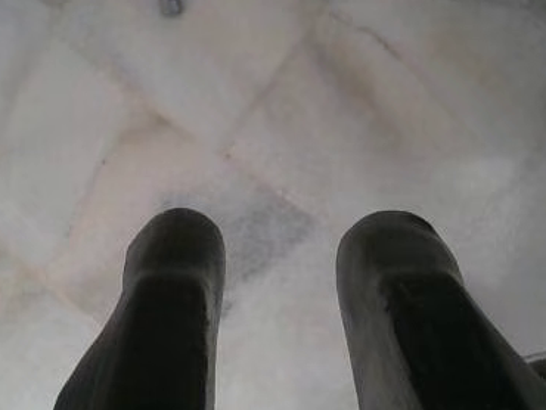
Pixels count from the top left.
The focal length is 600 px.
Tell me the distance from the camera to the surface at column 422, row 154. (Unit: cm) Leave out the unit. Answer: 64.5
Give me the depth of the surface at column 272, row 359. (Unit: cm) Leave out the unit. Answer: 65.7
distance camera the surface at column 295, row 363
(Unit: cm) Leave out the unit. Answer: 65.4
